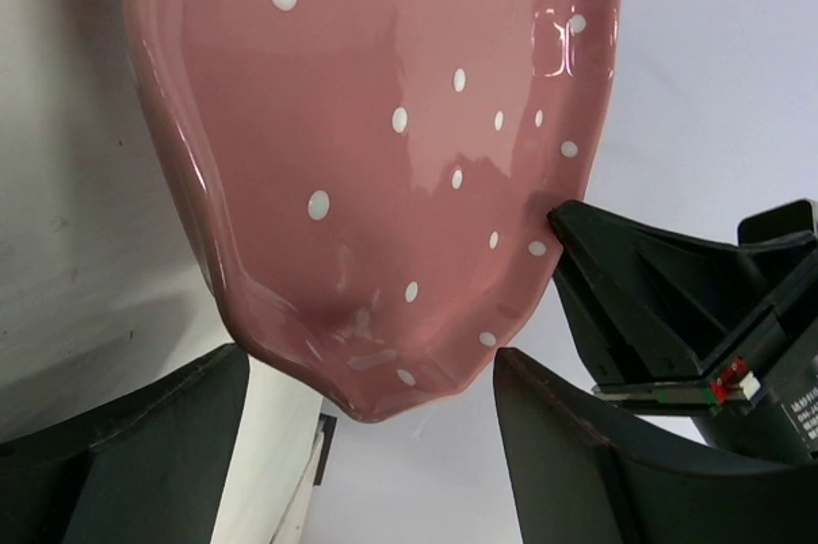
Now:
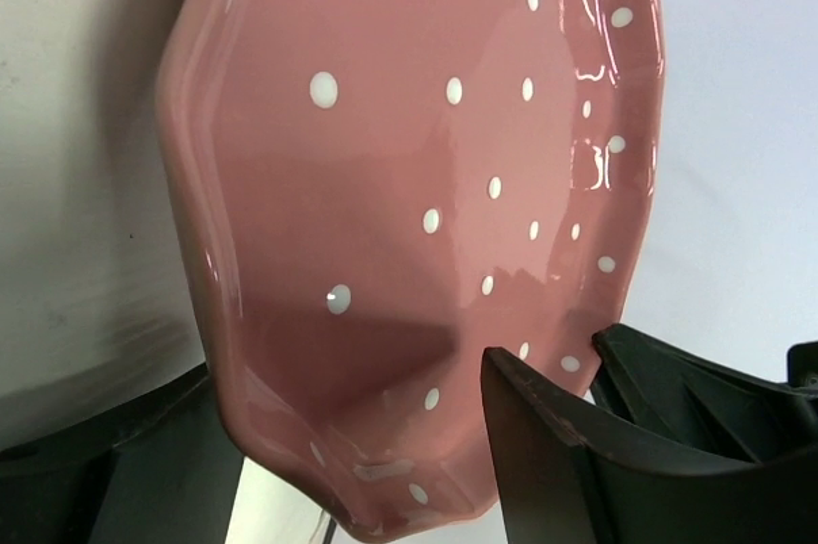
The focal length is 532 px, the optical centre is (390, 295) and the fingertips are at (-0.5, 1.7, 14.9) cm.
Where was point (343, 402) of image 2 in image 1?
[331, 302]
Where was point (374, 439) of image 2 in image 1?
[363, 331]
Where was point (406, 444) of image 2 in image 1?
[392, 333]
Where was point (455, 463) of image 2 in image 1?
[438, 347]
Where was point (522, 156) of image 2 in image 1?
[484, 45]
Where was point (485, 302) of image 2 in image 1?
[455, 196]
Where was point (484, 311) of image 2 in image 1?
[454, 205]
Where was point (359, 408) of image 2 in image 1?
[346, 305]
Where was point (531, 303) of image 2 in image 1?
[498, 194]
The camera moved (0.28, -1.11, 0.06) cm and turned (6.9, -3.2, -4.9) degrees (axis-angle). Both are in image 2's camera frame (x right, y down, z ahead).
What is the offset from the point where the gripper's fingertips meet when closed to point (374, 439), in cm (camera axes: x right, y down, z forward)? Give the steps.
In image 1: (363, 331)
Lens distortion: small
With the camera's turn undone = (363, 331) rotated by (-6.9, 3.2, 4.9) degrees = (387, 395)
Shift in y = 395 − 439 = -44 px
Pixels from centre = 395 − 295 = 100 px
Depth = (focal length × move down − pixels from centre × move ahead) / shift = (532 × (-1.11) − 100 × 0.06) / (-44) = (-590.52 − 6) / (-44) = -596.52 / (-44) = 13.6 cm
Right of the camera = (x − centre x) × depth / focal length = (374 − 390) × 13.6 / 532 = -0.4 cm
Down from the camera = (y − centre y) × depth / focal length = (439 − 295) × 13.6 / 532 = 3.7 cm
Offset = (right, down, depth) − fingertips = (-0.4, 3.7, 13.6) − (-0.5, 1.7, 14.9) = (0.1, 2.0, -1.3) cm
If I closed now, would that point be between the fingertips? yes
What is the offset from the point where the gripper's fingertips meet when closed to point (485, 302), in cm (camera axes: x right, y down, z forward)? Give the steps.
In image 1: (455, 196)
Lens distortion: small
With the camera's turn undone = (455, 196) rotated by (-6.9, 3.2, 4.9) degrees = (490, 268)
Shift in y = 268 − 302 = -34 px
Pixels from centre = 268 − 295 = -27 px
Depth = (focal length × move down − pixels from centre × move ahead) / shift = (532 × (-1.11) − (-27) × 0.06) / (-34) = (-590.52 − (-1.62)) / (-34) = -588.9 / (-34) = 17.3 cm
Right of the camera = (x − centre x) × depth / focal length = (485 − 390) × 17.3 / 532 = 3.1 cm
Down from the camera = (y − centre y) × depth / focal length = (302 − 295) × 17.3 / 532 = 0.2 cm
Offset = (right, down, depth) − fingertips = (3.1, 0.2, 17.3) − (-0.5, 1.7, 14.9) = (3.6, -1.5, 2.4) cm
If I closed now, would that point be between the fingertips? no
